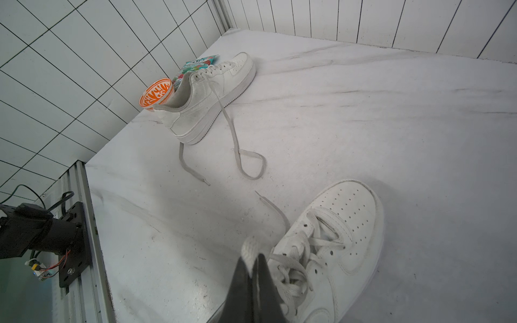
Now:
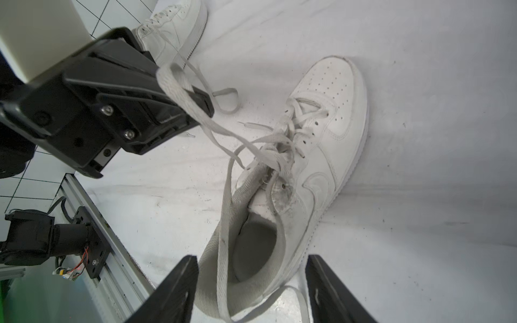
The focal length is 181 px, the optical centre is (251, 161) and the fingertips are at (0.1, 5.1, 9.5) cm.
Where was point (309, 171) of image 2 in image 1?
[313, 306]
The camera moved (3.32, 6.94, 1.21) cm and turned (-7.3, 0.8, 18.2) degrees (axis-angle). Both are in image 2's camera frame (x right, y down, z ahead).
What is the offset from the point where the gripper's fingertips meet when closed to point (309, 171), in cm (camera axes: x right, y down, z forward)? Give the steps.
Same point in image 1: (313, 306)
Lens distortion: small, but non-square pixels can throw off triangulation
Estimated depth ≈ 16.6 cm
Right of the camera = (x − centre x) × depth ÷ focal length = (309 − 251) × 16.6 ÷ 181 = 5.3 cm
Down from the camera = (y − centre y) × depth ÷ focal length = (171 − 161) × 16.6 ÷ 181 = 0.9 cm
Offset = (right, down, depth) − fingertips = (5.3, 0.9, 16.6) − (0.1, 5.1, 9.5) = (5.2, -4.2, 7.1) cm
Between the fingers? no
